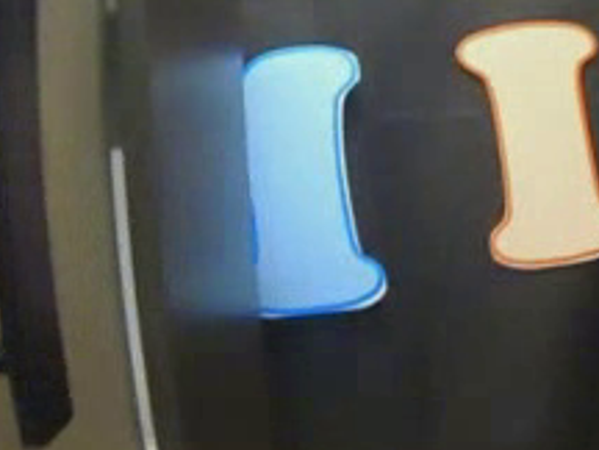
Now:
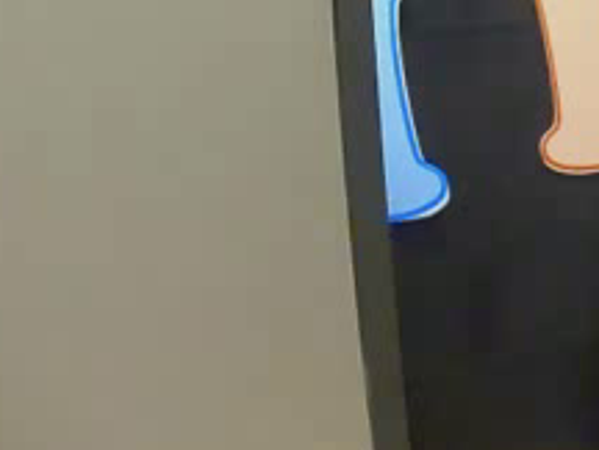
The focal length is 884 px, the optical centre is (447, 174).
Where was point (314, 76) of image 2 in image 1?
[103, 179]
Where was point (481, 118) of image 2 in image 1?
[422, 211]
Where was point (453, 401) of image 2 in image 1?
out of view
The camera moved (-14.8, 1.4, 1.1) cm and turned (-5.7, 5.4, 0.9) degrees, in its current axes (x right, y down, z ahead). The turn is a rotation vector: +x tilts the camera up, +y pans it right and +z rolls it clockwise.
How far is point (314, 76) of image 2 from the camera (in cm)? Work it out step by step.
In image 1: (103, 179)
Lens distortion: too large to triangulate
Depth: about 37.9 cm
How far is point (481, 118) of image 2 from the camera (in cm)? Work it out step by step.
In image 1: (422, 211)
Lens distortion: too large to triangulate
Depth: about 94.8 cm
